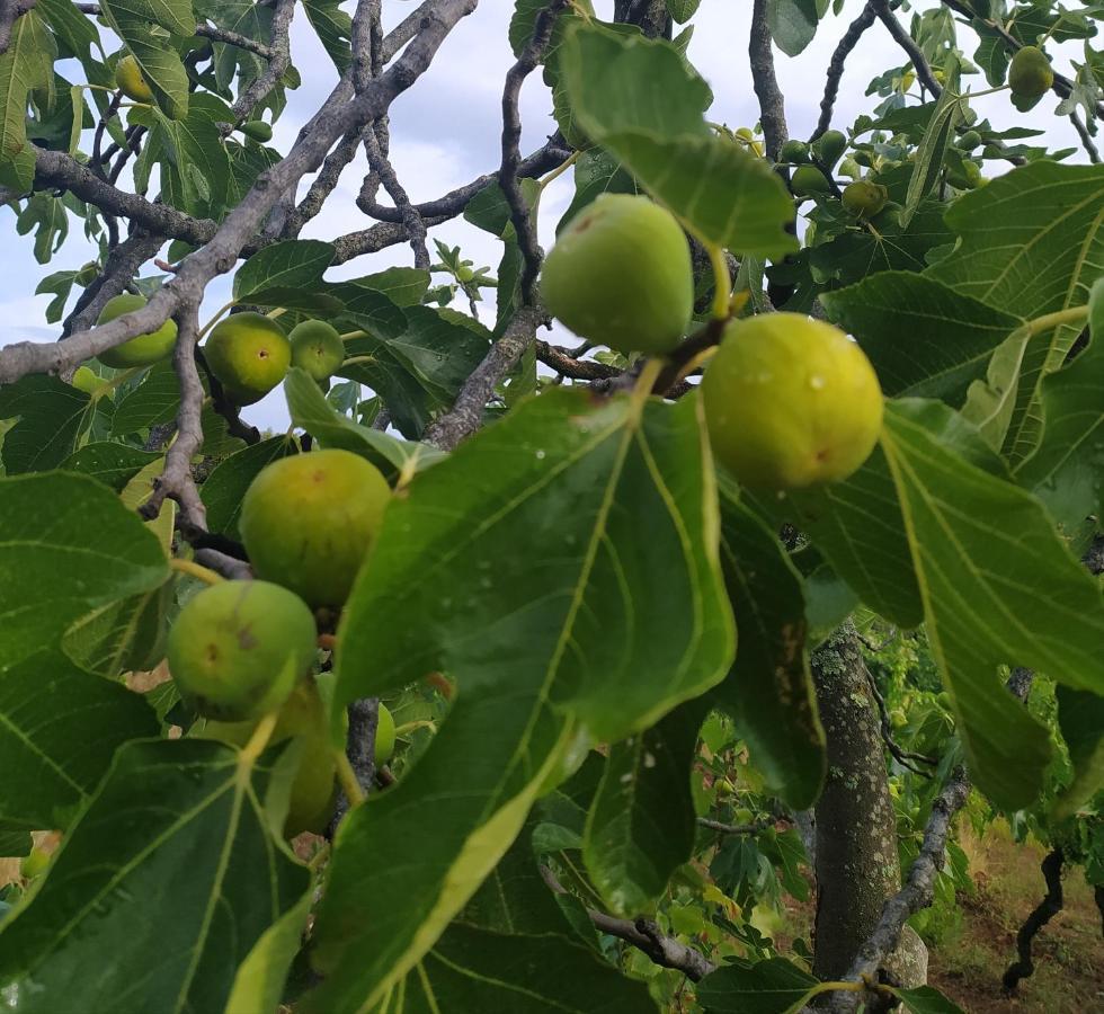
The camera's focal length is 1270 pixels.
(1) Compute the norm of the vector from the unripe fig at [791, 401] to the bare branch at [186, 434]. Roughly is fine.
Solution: roughly 26 cm
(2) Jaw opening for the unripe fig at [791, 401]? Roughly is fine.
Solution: Around 5 cm, I'd say.
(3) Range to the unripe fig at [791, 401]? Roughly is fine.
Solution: 33 cm or so.
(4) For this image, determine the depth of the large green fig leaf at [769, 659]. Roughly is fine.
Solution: Maybe 38 cm.
